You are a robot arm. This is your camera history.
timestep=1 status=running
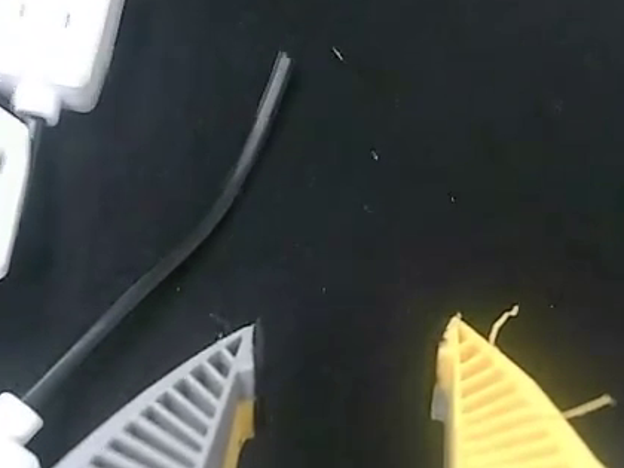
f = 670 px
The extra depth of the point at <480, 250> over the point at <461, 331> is 0.104 metres.
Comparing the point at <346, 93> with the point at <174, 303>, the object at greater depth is the point at <346, 93>.
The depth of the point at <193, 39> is 0.232 metres.
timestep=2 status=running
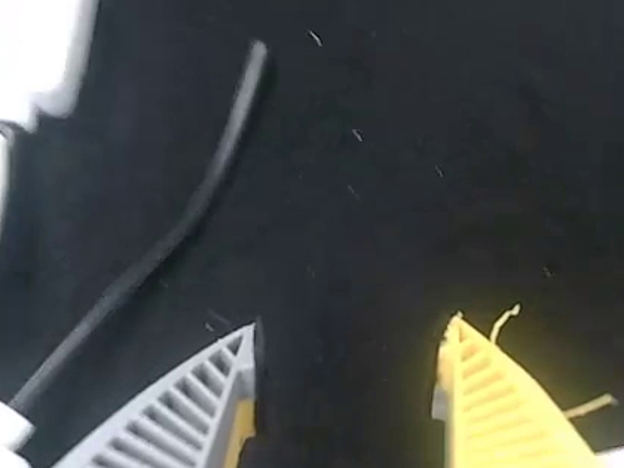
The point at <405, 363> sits 0.194 metres from the camera.
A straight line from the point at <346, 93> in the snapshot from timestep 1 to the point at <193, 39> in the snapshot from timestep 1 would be 0.055 metres long.
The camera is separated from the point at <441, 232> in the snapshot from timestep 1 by 0.220 metres.
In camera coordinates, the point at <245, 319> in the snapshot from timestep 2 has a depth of 0.192 metres.
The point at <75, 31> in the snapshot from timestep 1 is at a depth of 0.198 metres.
